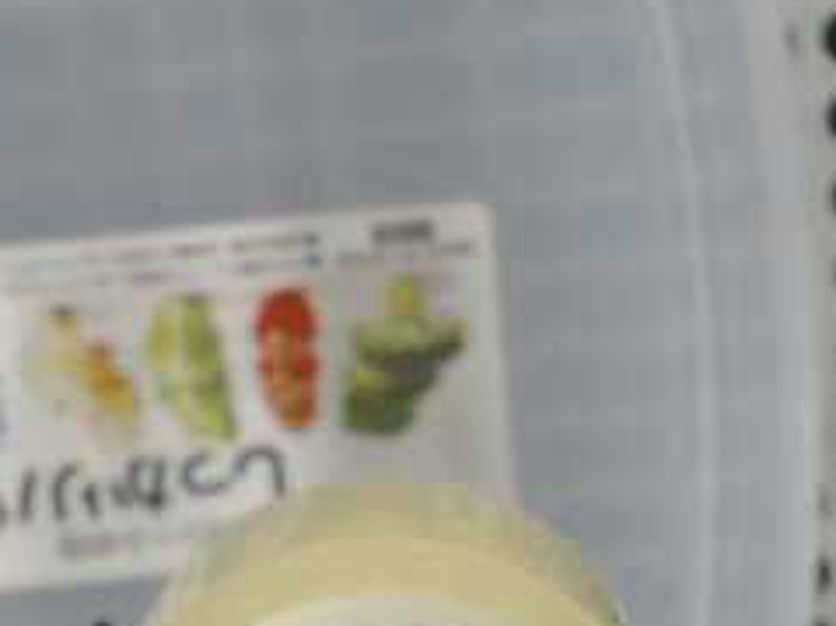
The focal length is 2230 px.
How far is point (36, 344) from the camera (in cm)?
34.4
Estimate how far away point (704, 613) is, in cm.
35.6
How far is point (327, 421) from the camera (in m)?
0.347
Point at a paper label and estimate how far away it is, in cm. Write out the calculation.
Location: (36, 414)
Opposite edges: (111, 239), (145, 573)
Apparent size = sqrt((145 - 111)^2 + (573 - 239)^2) = 336 px
Real size: about 5.2 cm
Distance from the camera = focal length * real size / apparent size = 2230 * 5.2 / 336 = 34.5 cm
